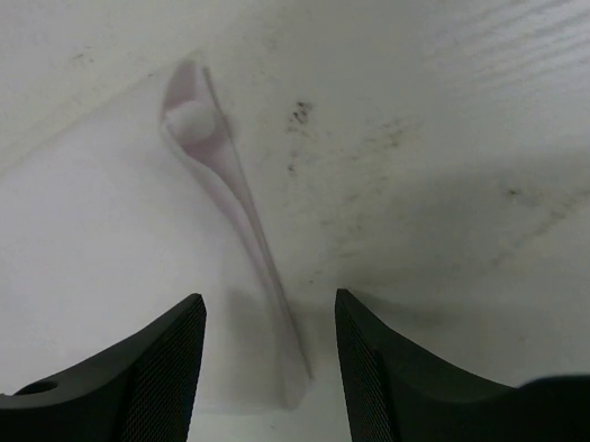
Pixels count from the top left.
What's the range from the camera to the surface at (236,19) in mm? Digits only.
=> 152
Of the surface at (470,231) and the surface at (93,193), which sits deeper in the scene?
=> surface at (93,193)
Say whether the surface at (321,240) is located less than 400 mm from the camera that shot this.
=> Yes
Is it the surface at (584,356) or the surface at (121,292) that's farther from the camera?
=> surface at (121,292)
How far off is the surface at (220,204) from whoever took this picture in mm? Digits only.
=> 171
